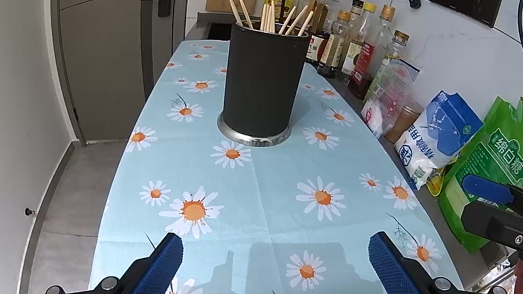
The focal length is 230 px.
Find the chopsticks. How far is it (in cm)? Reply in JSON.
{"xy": [271, 16], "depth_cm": 29.0}
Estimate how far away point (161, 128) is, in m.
0.32
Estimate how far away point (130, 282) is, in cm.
6.6
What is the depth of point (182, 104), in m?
0.38
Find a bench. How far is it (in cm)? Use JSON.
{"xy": [260, 204], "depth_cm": 26.2}
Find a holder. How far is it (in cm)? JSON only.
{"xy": [262, 83], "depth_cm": 27.7}
